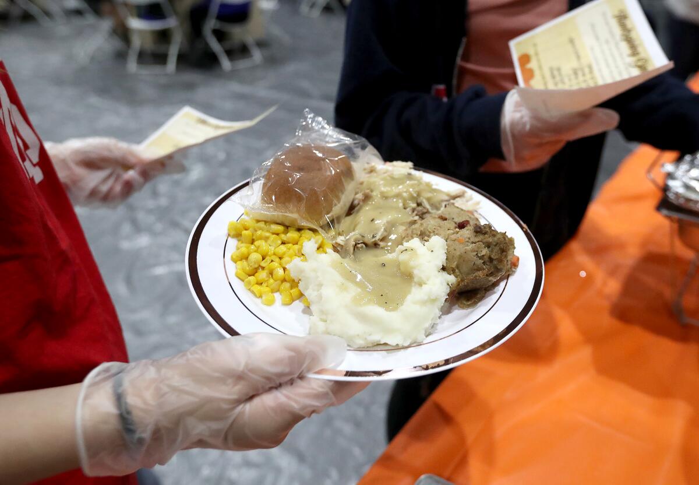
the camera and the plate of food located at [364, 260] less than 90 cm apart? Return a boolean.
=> true
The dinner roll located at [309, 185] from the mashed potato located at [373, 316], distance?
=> approx. 12.9 cm
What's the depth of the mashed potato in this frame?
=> approx. 42.8 cm
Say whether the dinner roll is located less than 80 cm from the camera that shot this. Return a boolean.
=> true
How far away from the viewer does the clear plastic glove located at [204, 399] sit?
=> approx. 39.4 cm
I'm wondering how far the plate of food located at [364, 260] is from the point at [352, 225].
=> approx. 5.1 cm
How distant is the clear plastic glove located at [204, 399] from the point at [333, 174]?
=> approx. 20.9 cm
